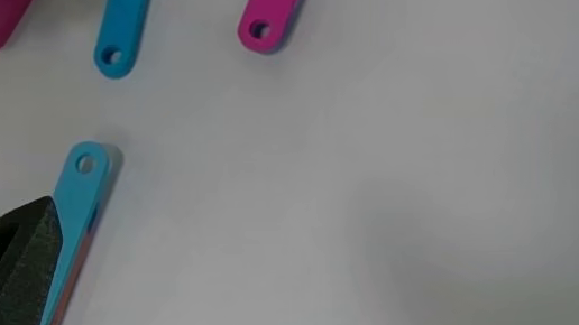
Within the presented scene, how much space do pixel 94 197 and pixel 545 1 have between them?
208 mm

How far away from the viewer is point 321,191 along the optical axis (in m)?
0.307

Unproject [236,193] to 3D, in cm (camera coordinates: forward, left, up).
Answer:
(31.5, 2.3, -1.4)

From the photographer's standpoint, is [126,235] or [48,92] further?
[48,92]

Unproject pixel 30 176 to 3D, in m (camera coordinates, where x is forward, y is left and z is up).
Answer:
(0.339, 0.120, -0.007)

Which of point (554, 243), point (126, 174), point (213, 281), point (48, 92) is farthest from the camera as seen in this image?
point (48, 92)

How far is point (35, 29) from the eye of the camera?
0.365m

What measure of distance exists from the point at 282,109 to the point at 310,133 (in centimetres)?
1.7

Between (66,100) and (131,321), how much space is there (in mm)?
112

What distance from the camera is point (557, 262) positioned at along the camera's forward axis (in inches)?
10.95

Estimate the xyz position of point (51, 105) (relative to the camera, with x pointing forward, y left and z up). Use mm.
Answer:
(350, 113, 26)

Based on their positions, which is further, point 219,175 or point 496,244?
point 219,175

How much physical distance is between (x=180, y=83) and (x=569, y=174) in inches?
6.77

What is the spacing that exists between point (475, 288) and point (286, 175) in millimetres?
91

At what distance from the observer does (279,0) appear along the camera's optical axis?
1.066 ft

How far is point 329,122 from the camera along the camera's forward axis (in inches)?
12.45

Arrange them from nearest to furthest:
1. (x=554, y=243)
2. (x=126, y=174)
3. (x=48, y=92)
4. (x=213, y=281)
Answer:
(x=554, y=243)
(x=213, y=281)
(x=126, y=174)
(x=48, y=92)

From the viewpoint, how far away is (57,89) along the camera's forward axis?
13.83 inches

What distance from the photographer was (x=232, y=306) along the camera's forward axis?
0.982ft

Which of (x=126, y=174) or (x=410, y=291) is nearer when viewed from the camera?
(x=410, y=291)

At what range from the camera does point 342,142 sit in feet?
1.023

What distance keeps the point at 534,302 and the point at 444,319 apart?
3.4cm

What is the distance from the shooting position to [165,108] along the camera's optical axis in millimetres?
336
